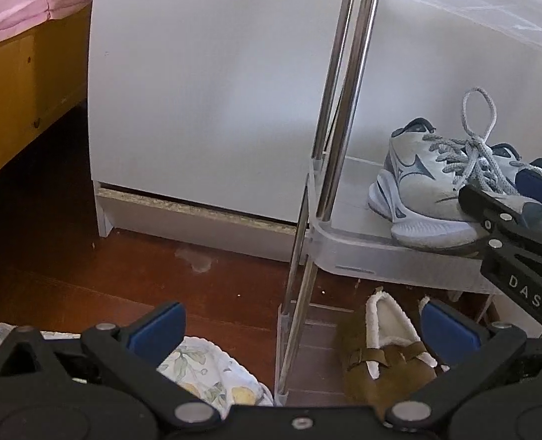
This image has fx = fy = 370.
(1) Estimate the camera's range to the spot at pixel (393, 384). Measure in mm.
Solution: 384 millimetres
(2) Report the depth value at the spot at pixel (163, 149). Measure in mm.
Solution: 517 millimetres
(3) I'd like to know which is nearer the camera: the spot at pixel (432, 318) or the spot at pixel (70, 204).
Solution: the spot at pixel (432, 318)
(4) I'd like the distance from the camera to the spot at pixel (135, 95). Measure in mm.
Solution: 470 millimetres
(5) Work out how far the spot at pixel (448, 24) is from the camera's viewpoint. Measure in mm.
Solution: 372 millimetres
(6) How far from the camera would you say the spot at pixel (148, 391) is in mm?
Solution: 66 millimetres
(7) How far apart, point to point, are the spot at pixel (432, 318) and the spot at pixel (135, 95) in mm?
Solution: 474 millimetres
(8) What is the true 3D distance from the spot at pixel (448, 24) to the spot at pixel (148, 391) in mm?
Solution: 473 millimetres
